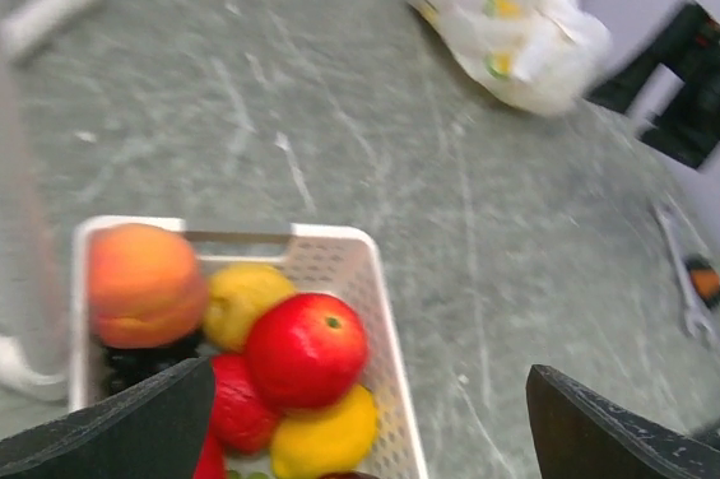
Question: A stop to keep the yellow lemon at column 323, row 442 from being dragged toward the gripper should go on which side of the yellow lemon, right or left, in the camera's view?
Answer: Right.

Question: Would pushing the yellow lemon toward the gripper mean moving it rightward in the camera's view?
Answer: Yes.

